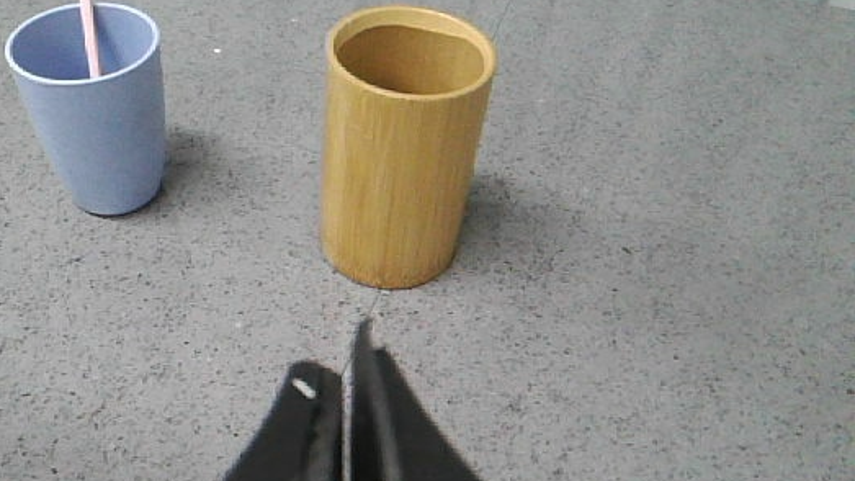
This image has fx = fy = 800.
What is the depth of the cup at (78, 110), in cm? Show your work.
Actual size ≈ 7.0 cm
Edge pixels: (28, 114), (163, 104)
Size in pixels = √((163 − 28)² + (114 − 104)²) = 135 px
Depth = focal length × actual size / size in pixels = 800 × 7.0 / 135 = 41.5 cm
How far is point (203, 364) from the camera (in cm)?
40.6
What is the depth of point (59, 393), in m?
0.39
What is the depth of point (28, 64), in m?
0.44
